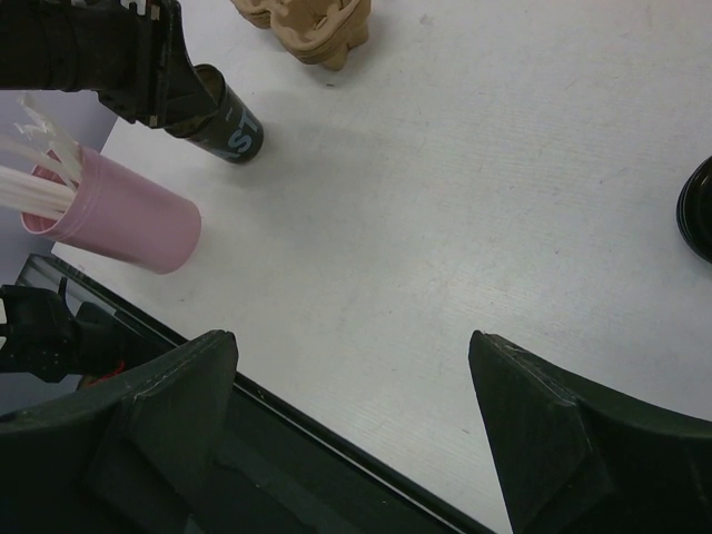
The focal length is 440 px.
If the pink cup at pixel (x=122, y=217) slid into the black cup at pixel (x=230, y=134), which way would the black cup at pixel (x=230, y=134) get knocked from the camera's view, left or right?
Right
If a waterline drawn on the image rose steadily from its bottom edge, which of the pink cup at pixel (x=122, y=217) or the black cup at pixel (x=230, y=134) would it reach first?
The pink cup
